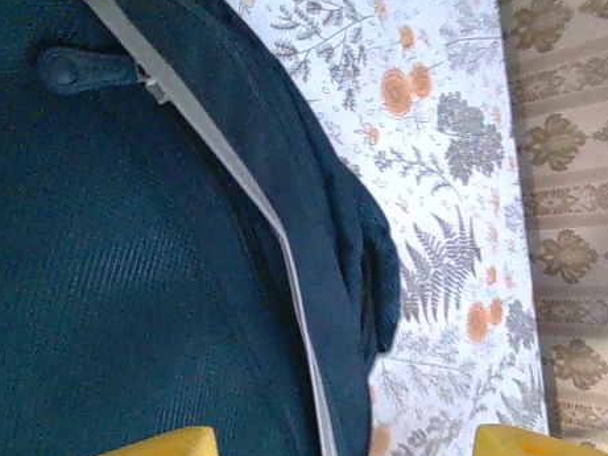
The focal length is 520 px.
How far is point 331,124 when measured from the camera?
0.380m

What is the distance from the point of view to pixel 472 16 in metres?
0.531

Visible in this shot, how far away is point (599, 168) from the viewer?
575 millimetres

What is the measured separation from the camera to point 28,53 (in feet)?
0.517

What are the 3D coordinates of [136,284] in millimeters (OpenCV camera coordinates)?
(-55, 19, 172)

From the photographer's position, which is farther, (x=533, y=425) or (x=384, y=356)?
(x=533, y=425)

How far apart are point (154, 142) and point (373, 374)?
27.7cm

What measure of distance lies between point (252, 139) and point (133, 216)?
0.169 feet

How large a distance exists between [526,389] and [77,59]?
22.37 inches

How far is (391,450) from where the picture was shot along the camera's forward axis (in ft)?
1.311

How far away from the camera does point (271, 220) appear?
7.60 inches

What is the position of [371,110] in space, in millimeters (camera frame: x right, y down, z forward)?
(54, -93, 412)

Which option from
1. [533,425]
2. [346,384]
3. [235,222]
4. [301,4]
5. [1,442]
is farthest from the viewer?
[533,425]

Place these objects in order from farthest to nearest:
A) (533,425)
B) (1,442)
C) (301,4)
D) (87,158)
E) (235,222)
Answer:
(533,425), (301,4), (235,222), (87,158), (1,442)

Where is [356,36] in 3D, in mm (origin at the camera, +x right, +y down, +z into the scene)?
(42, -148, 405)

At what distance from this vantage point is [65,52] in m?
0.163

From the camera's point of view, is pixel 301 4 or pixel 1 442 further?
pixel 301 4

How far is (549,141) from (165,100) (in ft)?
1.827

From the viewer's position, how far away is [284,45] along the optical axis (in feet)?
1.164

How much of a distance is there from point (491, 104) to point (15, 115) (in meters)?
0.495

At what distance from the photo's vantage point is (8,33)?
6.08 inches

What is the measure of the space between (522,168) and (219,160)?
0.551 metres

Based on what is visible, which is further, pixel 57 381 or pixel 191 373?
pixel 191 373
